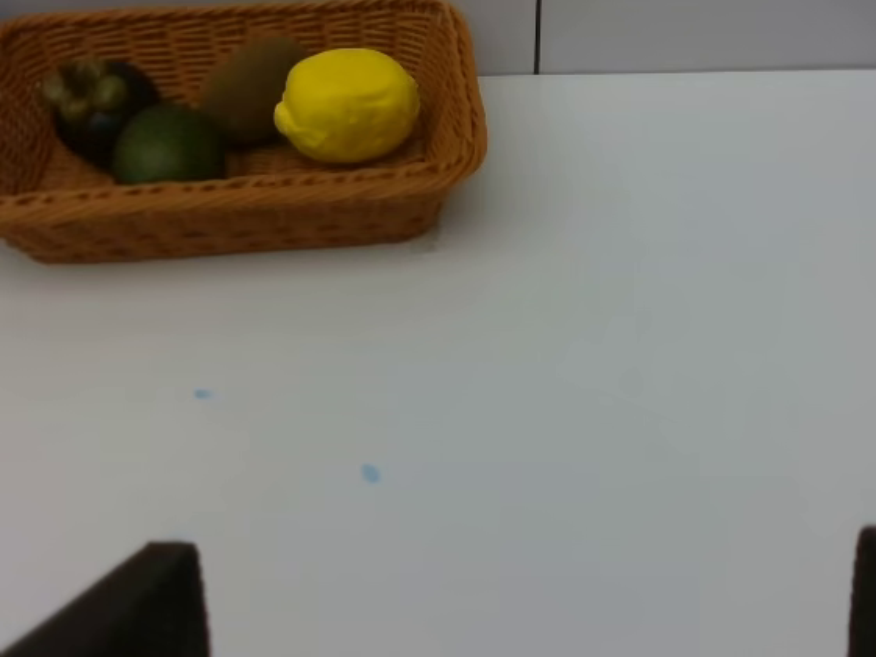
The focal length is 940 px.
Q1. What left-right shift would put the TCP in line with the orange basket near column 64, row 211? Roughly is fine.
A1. Roughly 8 inches to the left for the orange basket.

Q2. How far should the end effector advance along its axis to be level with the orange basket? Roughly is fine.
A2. 14 inches along the approach axis.

